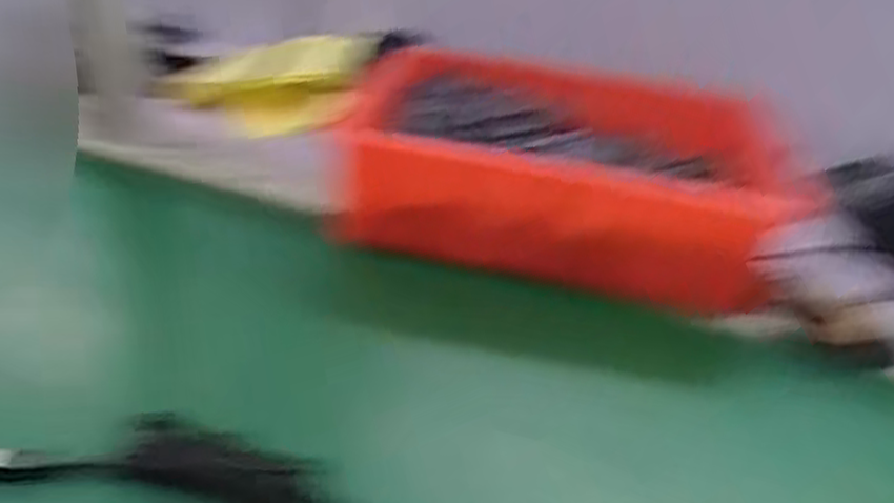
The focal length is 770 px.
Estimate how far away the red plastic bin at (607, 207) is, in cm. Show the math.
Opposite edges: (337, 123), (802, 217)
Real span ≈ 34.8 cm
Span in the image = √((802 − 337)² + (217 − 123)²) = 474 px
Depth = focal length × real span / span in the image = 770 × 34.8 / 474 = 56.5 cm
